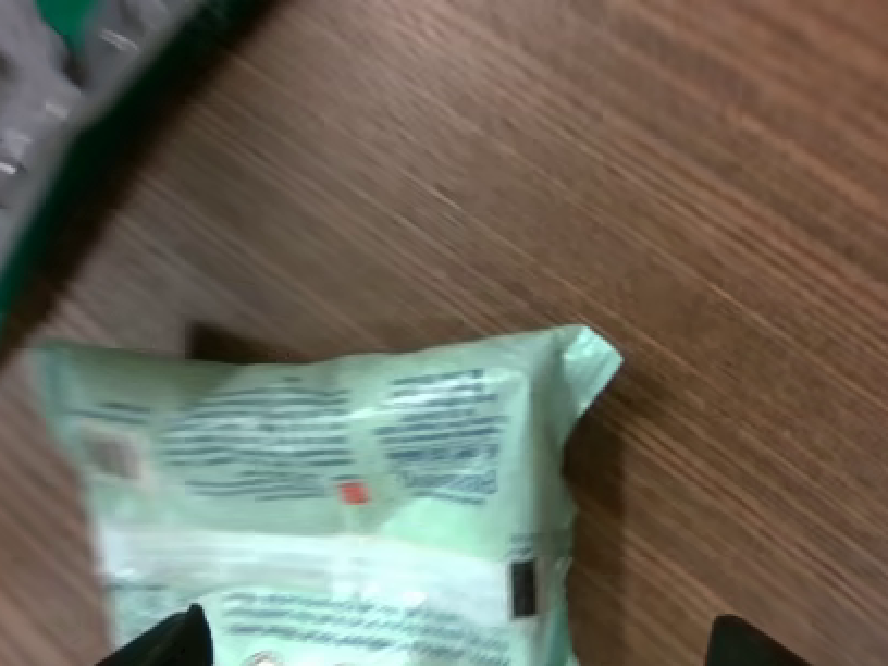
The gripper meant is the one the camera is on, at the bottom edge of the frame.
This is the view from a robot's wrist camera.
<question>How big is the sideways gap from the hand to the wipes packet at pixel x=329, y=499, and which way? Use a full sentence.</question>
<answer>The left/right gap between the gripper fingers and the wipes packet at pixel x=329, y=499 measures 0.024 m left.</answer>
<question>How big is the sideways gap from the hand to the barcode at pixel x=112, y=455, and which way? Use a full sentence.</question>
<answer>The left/right gap between the gripper fingers and the barcode at pixel x=112, y=455 measures 0.071 m left.</answer>
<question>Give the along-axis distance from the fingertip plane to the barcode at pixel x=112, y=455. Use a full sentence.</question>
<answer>Only counting the approach direction, the barcode at pixel x=112, y=455 is forward of the fingertip plane by 0.054 m.</answer>
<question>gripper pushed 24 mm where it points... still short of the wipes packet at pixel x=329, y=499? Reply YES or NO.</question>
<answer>YES.</answer>
